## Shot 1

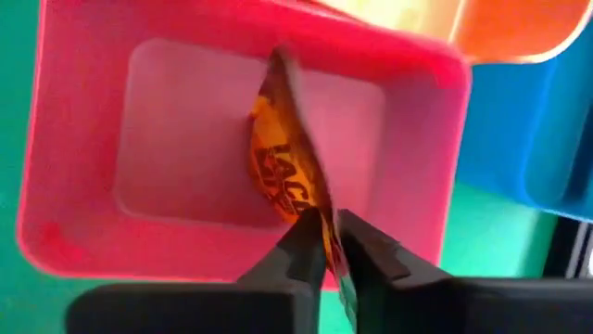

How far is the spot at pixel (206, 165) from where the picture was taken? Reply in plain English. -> The estimated depth of the spot at pixel (206, 165) from the camera is 0.189 metres.
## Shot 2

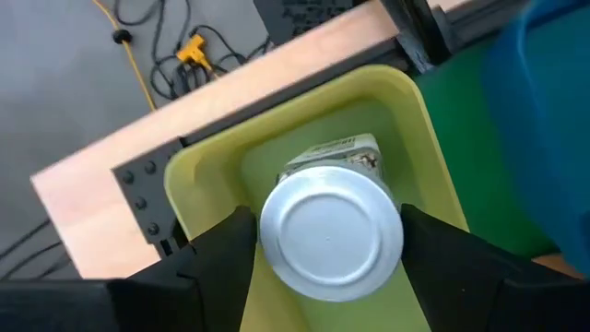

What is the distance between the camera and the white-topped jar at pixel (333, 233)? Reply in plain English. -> From where the picture was taken, the white-topped jar at pixel (333, 233) is about 0.088 metres away.
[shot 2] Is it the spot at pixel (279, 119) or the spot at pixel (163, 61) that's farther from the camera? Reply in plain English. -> Of the spot at pixel (279, 119) and the spot at pixel (163, 61), the camera is farther from the spot at pixel (163, 61).
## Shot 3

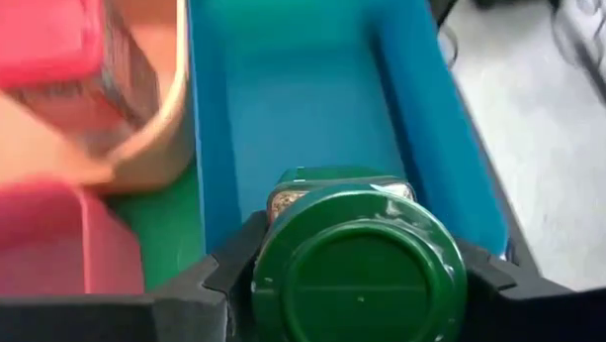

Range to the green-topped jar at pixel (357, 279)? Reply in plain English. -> From the viewpoint of this photo, the green-topped jar at pixel (357, 279) is 0.057 metres away.
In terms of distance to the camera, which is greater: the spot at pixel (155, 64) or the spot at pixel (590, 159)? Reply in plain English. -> Depth comparison of the spot at pixel (155, 64) and the spot at pixel (590, 159): the farther is the spot at pixel (590, 159).
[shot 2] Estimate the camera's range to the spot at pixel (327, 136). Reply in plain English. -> The camera's distance to the spot at pixel (327, 136) comes out to 0.184 metres.
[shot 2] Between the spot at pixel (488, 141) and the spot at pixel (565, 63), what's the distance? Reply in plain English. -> Measured point to point, the spot at pixel (488, 141) and the spot at pixel (565, 63) are 0.054 metres apart.
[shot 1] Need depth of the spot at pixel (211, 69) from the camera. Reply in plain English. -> The camera is separated from the spot at pixel (211, 69) by 0.184 metres.
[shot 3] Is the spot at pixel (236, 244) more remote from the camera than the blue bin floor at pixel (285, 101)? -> No
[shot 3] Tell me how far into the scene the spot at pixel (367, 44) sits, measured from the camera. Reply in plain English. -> From where the picture was taken, the spot at pixel (367, 44) is about 0.240 metres away.
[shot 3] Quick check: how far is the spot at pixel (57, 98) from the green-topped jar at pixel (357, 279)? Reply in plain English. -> The direct distance between the spot at pixel (57, 98) and the green-topped jar at pixel (357, 279) works out to 0.156 metres.
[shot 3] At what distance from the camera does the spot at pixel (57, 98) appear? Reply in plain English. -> Seen from the camera, the spot at pixel (57, 98) lies at a depth of 0.144 metres.
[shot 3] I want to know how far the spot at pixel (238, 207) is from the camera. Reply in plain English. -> The estimated depth of the spot at pixel (238, 207) from the camera is 0.193 metres.
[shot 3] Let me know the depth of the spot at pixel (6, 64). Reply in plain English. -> The depth of the spot at pixel (6, 64) is 0.132 metres.
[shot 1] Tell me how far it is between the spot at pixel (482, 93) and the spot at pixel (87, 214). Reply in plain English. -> A straight line from the spot at pixel (482, 93) to the spot at pixel (87, 214) would be 0.249 metres long.
